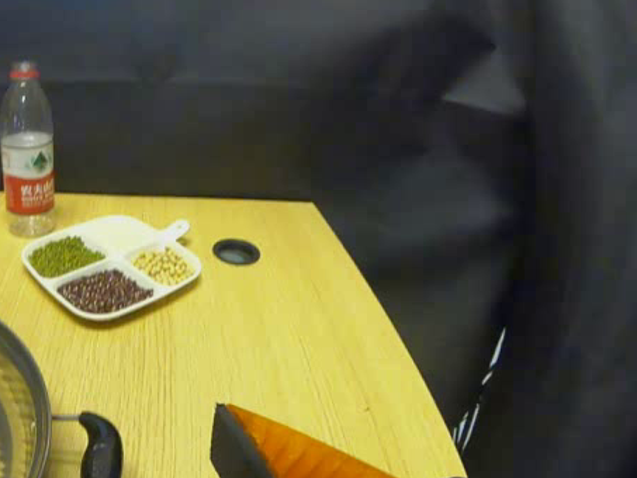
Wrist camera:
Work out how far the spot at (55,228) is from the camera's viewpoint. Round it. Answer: I'd say 47 cm.
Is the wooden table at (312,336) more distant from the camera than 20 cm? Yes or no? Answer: yes
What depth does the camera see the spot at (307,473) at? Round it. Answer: Depth: 11 cm.
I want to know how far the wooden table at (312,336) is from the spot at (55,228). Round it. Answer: Just about 34 cm.
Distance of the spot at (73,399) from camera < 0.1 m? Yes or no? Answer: no
